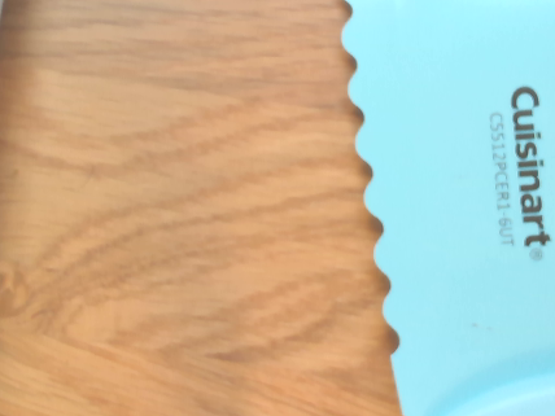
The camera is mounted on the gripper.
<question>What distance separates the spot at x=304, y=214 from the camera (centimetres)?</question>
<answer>Roughly 14.7 centimetres from the viewpoint.</answer>
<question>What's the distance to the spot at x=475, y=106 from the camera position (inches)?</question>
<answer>5.7 inches from the camera.</answer>
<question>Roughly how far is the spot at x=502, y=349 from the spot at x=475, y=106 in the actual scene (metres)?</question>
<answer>Approximately 0.044 metres.</answer>
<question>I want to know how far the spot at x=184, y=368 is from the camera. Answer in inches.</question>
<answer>It's about 5.7 inches away.</answer>
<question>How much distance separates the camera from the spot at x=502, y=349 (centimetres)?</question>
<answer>14.3 centimetres from the camera.</answer>
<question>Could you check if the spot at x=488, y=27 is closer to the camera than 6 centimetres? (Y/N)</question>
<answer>N</answer>
